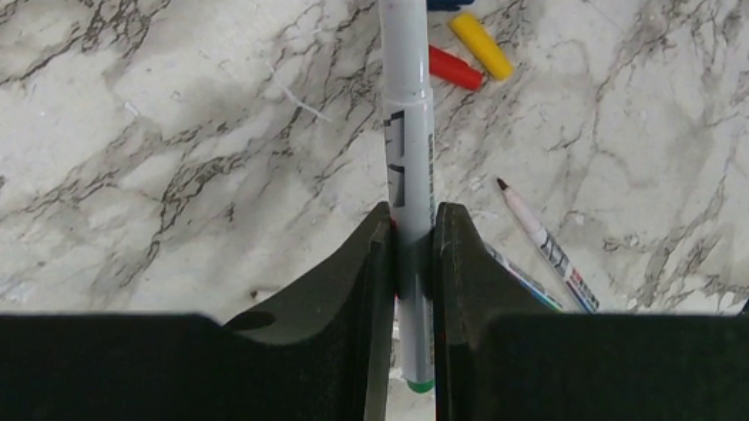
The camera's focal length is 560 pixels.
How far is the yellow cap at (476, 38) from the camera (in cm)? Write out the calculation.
Actual size ≈ 4.1 cm
Opposite edges: (457, 16), (509, 76)
Apparent size = √((509 − 457)² + (76 − 16)²) = 79 px
Distance = focal length × actual size ÷ apparent size = 560 × 4.1 ÷ 79 = 29.1 cm
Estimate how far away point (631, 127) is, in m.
0.345
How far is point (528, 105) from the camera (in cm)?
31.0
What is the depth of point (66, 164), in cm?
20.8
